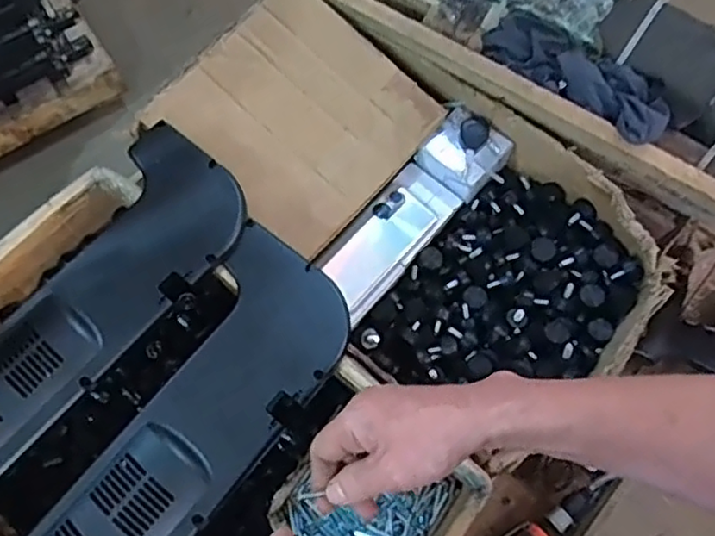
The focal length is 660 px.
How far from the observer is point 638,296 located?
2.405 feet

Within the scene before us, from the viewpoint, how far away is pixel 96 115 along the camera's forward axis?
1.67 metres

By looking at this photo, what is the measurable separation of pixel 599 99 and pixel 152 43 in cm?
160.4

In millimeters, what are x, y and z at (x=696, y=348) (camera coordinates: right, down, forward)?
(413, 98, 806)

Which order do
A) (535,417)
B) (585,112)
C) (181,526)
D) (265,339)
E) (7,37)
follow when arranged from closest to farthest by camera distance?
(535,417)
(181,526)
(265,339)
(585,112)
(7,37)

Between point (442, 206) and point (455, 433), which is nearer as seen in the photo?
point (455, 433)

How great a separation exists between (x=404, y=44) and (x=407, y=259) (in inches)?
10.27

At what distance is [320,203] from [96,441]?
14.02 inches

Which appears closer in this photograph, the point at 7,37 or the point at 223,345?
the point at 223,345

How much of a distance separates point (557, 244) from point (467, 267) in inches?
4.21

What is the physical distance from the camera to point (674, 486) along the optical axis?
448 millimetres

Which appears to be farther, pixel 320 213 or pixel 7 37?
pixel 7 37

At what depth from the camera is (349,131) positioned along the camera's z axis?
78.5cm

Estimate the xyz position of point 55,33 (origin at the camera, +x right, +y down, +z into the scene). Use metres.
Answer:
(-0.671, -0.522, 1.472)

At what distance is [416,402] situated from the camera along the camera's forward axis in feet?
1.60

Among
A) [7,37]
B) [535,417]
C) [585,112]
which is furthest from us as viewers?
[7,37]

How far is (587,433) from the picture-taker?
45.4 centimetres

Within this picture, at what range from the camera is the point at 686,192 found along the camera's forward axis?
0.73m

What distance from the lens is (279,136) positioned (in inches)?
30.40

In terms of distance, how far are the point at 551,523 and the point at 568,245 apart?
318 millimetres

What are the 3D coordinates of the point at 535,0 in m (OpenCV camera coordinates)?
(0.210, -0.317, 0.785)

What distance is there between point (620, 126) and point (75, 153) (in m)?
1.42

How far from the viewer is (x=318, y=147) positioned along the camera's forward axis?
2.549 ft
